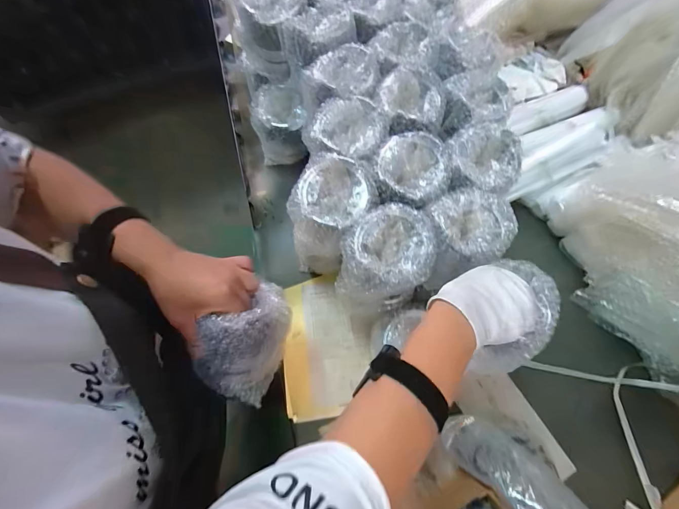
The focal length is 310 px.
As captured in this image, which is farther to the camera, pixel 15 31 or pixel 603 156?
pixel 15 31

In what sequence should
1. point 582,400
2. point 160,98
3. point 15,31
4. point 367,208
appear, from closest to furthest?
1. point 367,208
2. point 582,400
3. point 15,31
4. point 160,98

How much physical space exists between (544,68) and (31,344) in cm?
100.3

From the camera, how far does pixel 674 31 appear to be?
54.8 cm

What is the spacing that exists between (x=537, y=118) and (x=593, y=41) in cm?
19.9

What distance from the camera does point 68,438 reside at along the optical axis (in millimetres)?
173

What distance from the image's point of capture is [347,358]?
0.54m

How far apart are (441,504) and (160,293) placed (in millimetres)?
487

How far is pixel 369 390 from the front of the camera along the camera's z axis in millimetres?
279

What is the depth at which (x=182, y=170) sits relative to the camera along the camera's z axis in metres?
1.79

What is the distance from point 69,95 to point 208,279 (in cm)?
172.4

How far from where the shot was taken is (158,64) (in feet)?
4.85

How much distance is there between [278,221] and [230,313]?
311 millimetres

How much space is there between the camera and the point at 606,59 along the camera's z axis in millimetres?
657

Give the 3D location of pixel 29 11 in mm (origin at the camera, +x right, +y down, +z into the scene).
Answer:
(-1178, -923, 1194)

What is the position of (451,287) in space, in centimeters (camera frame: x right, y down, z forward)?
(12.3, 3.7, 34.6)

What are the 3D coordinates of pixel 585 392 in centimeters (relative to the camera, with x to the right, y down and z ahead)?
(43.4, 24.4, 55.4)

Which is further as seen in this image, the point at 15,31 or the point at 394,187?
the point at 15,31

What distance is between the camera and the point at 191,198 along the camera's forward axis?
188.1cm

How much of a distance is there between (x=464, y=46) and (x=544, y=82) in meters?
0.35

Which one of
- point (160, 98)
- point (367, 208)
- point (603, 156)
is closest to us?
point (367, 208)

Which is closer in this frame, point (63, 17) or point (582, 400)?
point (582, 400)

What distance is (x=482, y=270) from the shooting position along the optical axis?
360 mm
